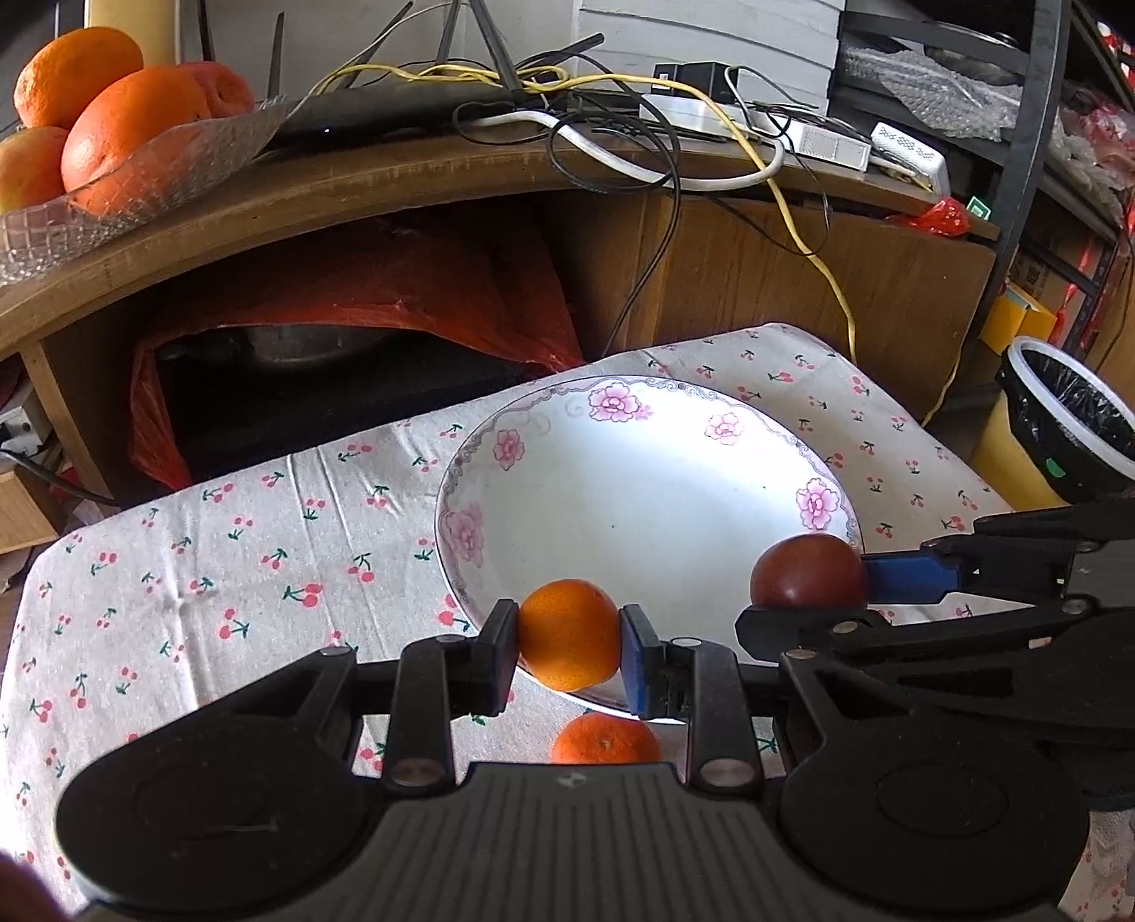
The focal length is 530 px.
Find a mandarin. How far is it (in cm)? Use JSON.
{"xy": [569, 622], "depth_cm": 13.6}
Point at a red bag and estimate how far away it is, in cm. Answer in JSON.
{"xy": [467, 273], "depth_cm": 36.1}
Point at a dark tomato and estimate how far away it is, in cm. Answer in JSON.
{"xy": [806, 571], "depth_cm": 15.3}
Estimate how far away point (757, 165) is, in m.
0.283
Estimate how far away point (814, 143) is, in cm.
37.8
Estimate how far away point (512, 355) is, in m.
0.357
